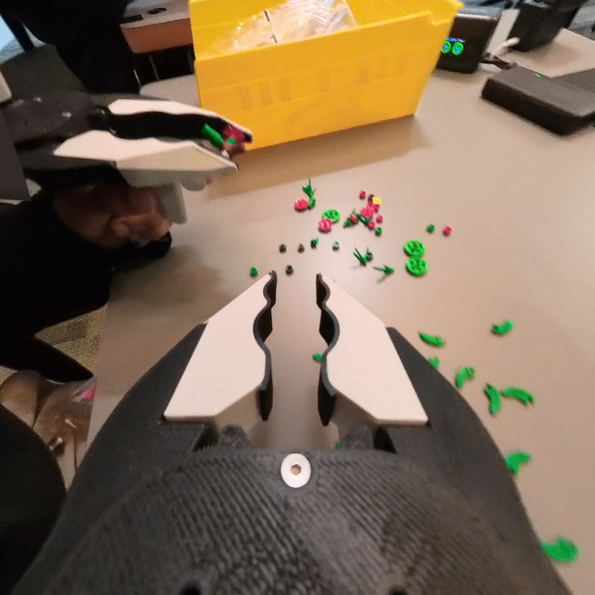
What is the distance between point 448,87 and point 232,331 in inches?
19.83

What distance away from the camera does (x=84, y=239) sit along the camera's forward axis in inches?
8.18

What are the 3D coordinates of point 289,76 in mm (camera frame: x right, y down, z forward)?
(-9, -243, 274)

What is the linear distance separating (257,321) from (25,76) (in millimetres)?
1352

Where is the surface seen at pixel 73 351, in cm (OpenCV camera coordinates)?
(-86.4, 21.0, 96.3)

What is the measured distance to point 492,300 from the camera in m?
0.208

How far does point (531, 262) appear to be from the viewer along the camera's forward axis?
0.728ft

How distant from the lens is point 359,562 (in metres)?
0.039

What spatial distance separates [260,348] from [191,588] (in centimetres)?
5.3

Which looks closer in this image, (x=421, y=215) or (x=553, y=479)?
(x=553, y=479)

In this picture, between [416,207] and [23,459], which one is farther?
[416,207]

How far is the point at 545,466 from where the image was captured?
0.153 meters

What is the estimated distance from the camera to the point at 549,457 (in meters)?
0.155

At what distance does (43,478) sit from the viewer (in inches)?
7.51

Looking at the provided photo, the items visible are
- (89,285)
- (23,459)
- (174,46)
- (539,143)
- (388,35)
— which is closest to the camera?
(23,459)

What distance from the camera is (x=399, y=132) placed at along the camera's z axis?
33.3cm

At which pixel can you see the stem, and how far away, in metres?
(213, 133), 0.152 metres

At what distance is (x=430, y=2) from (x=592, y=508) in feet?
1.588
